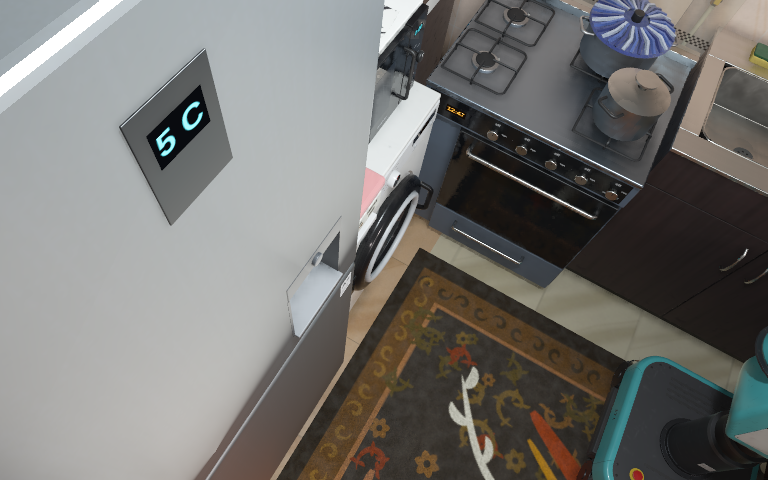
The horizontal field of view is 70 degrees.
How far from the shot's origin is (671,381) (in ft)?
6.342

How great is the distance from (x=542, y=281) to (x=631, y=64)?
917 millimetres

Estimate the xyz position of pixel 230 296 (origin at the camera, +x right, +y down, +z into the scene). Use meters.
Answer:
(-0.184, 0.068, 0.655)

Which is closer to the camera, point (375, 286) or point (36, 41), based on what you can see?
point (36, 41)

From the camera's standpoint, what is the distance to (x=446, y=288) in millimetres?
2277

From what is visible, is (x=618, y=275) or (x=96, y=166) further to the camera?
(x=618, y=275)

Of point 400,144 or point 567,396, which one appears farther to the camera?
point 567,396

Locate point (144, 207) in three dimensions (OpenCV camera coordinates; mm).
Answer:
(-178, -24, 406)

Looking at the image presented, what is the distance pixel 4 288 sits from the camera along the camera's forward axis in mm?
320

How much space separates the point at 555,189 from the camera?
1.772m

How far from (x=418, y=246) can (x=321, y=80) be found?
71.03 inches

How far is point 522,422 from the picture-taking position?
80.86 inches

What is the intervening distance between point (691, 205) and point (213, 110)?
5.533 ft

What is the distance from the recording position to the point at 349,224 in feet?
3.349

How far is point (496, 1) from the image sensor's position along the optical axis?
6.019ft

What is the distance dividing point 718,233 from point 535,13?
94.1cm

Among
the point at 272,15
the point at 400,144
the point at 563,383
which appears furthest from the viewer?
the point at 563,383

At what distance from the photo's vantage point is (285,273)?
31.89 inches

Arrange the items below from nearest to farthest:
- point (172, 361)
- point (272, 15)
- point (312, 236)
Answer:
point (272, 15) → point (172, 361) → point (312, 236)

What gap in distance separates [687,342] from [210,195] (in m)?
2.327

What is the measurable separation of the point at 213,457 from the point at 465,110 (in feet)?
4.005

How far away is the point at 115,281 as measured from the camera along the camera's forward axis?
42.0cm

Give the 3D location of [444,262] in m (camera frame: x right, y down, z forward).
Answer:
(0.258, 0.096, 2.332)
